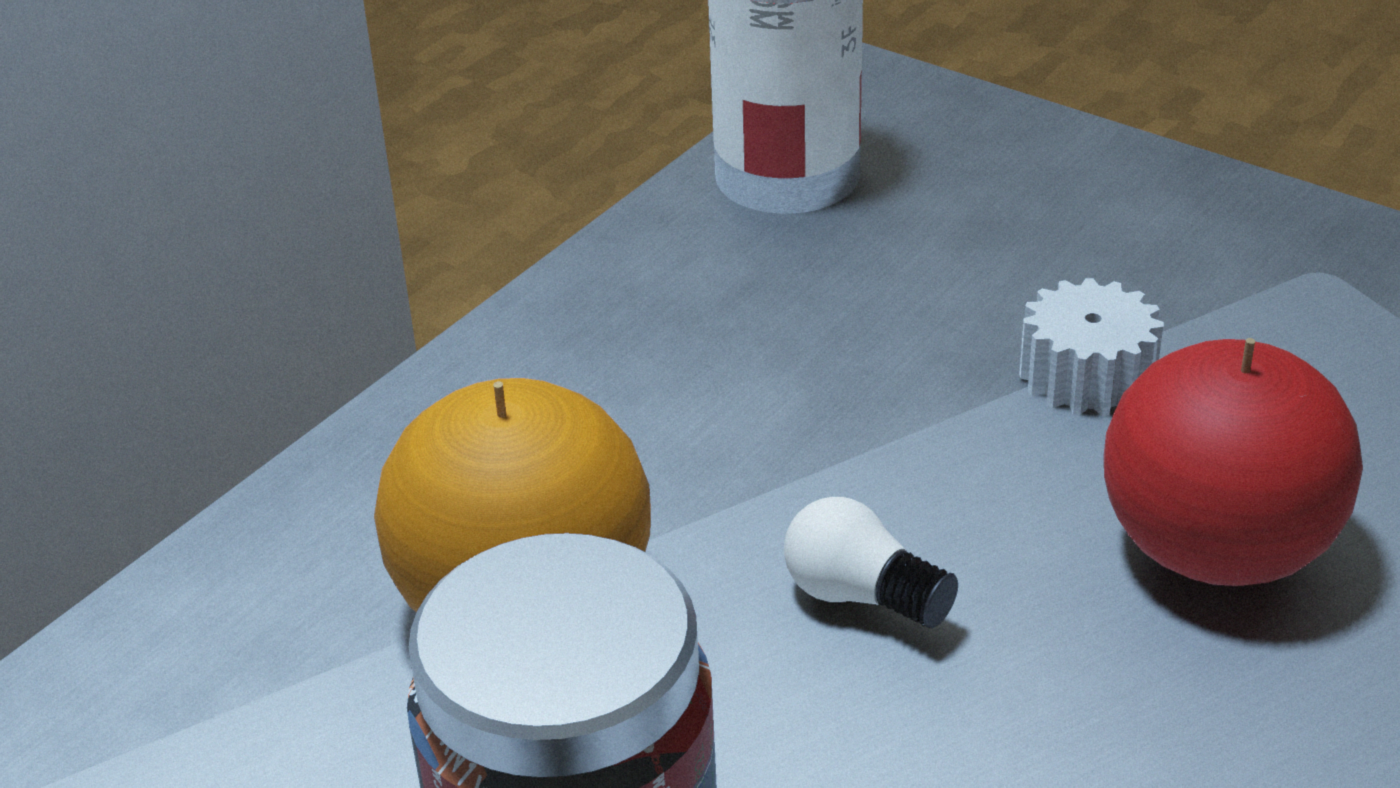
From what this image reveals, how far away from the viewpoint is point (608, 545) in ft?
1.48

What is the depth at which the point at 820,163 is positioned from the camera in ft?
2.42

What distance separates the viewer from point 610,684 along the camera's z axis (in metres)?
0.42

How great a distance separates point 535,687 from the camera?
0.42m

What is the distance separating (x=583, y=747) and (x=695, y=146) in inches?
16.03

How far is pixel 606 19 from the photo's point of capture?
241.6cm

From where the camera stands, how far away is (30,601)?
1.00 meters

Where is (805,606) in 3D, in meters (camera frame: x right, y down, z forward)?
(0.030, 0.060, 0.587)

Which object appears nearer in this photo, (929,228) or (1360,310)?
(1360,310)

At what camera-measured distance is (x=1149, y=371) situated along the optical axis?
22.73 inches

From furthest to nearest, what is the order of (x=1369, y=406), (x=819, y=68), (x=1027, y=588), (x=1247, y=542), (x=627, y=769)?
(x=819, y=68), (x=1369, y=406), (x=1027, y=588), (x=1247, y=542), (x=627, y=769)

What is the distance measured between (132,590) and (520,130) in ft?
5.44

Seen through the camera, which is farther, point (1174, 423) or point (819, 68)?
point (819, 68)

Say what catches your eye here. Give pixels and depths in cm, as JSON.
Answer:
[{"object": "jar", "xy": [560, 672], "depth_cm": 42.2}, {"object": "gear", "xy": [1087, 344], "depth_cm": 64.1}]

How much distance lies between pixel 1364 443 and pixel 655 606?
0.958 feet

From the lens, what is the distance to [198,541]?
62.0cm

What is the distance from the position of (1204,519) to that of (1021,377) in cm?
12.3

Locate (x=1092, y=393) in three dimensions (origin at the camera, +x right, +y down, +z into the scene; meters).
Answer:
(0.123, 0.000, 0.648)
